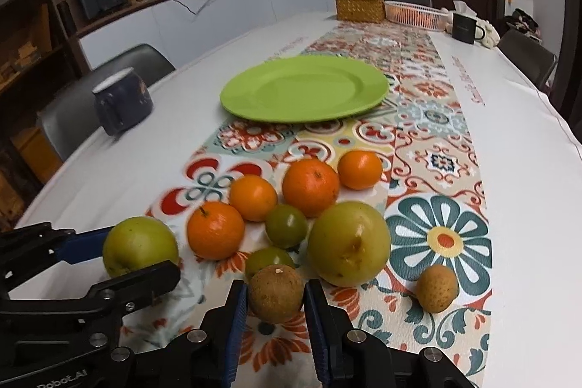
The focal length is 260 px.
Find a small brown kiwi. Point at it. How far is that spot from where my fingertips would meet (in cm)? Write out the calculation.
Where the fingertips would meet: at (277, 289), depth ≈ 12.9 cm
Small brown kiwi: at (275, 289), depth ≈ 10.6 cm
Forward = object depth - fingertip depth = 10.6 - 12.9 = -2.3 cm
Right of the fingertips ≈ -0.1 cm
Down from the fingertips ≈ -0.7 cm
Straight-line distance = √(forward² + right² + down²) = √((-2.3)² + (-0.1)² + (-0.7)²) = 2.4 cm
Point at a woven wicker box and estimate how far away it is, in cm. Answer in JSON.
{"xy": [359, 8], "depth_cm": 62.6}
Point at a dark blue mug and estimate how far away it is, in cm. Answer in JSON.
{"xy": [123, 99], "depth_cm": 31.2}
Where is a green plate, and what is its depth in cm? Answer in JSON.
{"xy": [305, 88], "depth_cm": 31.5}
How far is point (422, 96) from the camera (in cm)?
28.5
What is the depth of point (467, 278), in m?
0.14
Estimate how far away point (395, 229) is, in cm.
16.9
